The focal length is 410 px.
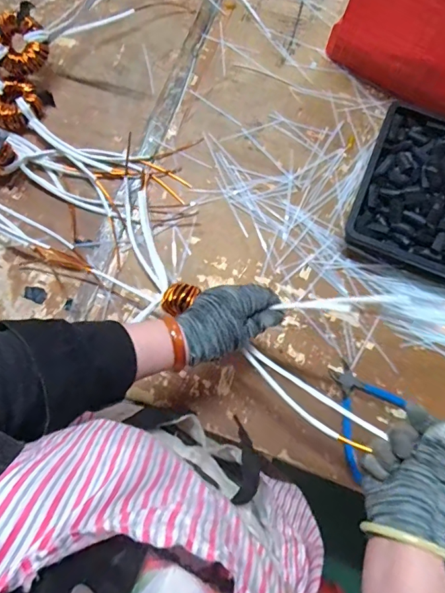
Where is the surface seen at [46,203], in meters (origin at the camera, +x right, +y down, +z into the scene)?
(-0.283, -0.152, 0.636)

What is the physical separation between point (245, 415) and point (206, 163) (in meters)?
0.394

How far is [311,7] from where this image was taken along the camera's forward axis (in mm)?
726

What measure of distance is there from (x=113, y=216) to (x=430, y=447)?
0.502 m

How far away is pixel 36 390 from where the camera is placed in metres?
0.345

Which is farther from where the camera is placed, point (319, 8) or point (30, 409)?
point (319, 8)

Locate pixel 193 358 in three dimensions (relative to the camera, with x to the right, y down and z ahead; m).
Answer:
(-0.031, 0.062, 0.445)

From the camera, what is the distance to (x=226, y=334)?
447mm

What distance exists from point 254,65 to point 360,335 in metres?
0.497

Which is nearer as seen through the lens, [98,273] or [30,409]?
[30,409]

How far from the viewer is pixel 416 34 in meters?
0.591

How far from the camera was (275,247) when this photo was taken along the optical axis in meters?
0.641

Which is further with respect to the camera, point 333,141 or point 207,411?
point 333,141

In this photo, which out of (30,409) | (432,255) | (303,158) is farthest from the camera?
(303,158)

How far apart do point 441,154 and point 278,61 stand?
0.326m

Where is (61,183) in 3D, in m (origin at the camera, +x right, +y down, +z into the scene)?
(-0.267, -0.189, 0.653)

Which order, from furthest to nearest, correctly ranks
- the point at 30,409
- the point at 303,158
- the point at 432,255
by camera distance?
the point at 303,158
the point at 432,255
the point at 30,409

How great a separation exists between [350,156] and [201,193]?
25.7 cm

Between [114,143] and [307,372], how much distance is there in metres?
0.482

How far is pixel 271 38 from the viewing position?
704mm

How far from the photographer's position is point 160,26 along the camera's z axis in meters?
0.696

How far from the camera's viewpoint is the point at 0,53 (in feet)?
2.045

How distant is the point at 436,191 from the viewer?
0.575 m
